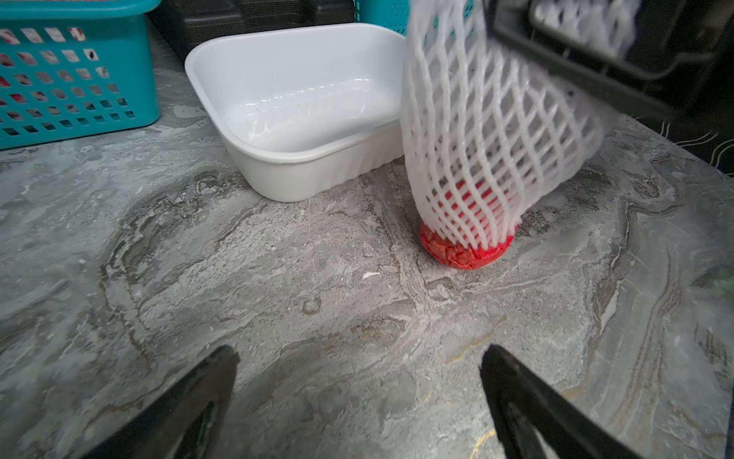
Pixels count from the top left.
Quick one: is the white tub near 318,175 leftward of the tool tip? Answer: yes
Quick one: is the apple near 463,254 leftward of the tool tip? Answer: no
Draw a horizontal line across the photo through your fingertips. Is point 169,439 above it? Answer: No.
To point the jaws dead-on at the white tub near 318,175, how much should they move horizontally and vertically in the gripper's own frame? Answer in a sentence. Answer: The sideways and vertical offset from the gripper's axis to the white tub near 318,175 is 34 millimeters left and 24 millimeters up.
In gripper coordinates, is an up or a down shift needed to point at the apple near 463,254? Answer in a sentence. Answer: In the gripper's frame, the vertical direction toward the apple near 463,254 is down.
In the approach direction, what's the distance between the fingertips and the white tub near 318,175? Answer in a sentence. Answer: The along-axis distance from the fingertips to the white tub near 318,175 works out to 133 millimeters.
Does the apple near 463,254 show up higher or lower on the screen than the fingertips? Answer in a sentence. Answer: In the photo, the apple near 463,254 appears higher than the fingertips.
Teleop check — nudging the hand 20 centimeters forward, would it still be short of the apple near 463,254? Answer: no
